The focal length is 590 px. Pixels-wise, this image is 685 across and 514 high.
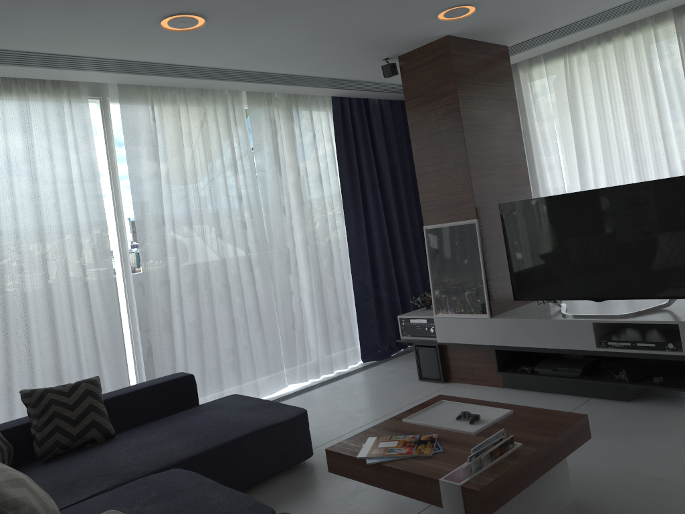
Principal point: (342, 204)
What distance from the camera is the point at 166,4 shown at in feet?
10.0

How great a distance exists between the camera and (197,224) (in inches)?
182

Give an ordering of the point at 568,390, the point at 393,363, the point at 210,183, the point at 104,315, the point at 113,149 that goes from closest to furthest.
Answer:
the point at 568,390
the point at 104,315
the point at 113,149
the point at 210,183
the point at 393,363

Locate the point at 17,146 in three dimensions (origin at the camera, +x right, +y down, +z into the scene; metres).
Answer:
(-2.16, -0.38, 3.91)

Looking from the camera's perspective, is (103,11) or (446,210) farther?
(446,210)

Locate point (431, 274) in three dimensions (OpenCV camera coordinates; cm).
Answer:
(68, 54, 453)

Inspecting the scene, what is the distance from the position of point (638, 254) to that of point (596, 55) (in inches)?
84.3

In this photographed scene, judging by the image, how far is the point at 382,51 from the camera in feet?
14.6

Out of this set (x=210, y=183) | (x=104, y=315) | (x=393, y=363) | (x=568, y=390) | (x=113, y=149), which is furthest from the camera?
(x=393, y=363)

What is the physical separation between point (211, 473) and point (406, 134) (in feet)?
14.2

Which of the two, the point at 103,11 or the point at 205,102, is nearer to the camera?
the point at 103,11

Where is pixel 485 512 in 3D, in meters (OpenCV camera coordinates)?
(0.48, 1.03, 1.98)

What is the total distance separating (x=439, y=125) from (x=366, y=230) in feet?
5.75

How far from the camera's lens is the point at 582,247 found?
3.82 metres

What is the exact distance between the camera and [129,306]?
4301 millimetres

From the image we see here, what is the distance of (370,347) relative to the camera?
18.5ft

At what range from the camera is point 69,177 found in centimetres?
403

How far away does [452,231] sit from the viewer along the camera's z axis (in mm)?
4377

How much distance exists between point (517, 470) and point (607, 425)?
1.39 metres

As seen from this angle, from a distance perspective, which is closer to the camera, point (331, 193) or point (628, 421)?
point (628, 421)

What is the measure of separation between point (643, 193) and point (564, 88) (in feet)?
6.52

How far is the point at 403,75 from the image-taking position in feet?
15.2

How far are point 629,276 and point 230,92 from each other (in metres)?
3.30
